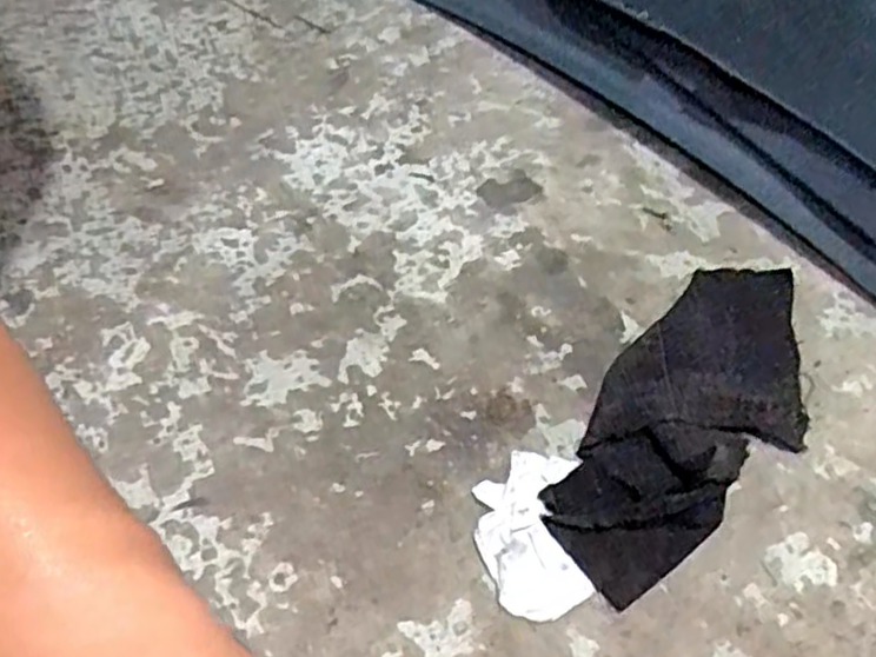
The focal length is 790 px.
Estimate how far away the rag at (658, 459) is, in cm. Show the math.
Opposite edges: (542, 522), (794, 289)
Actual size ≈ 25.1 cm
Size in pixels = √((794 − 542)² + (522 − 289)²) = 343 px
Depth = focal length × actual size / size in pixels = 790 × 25.1 / 343 = 57.8 cm
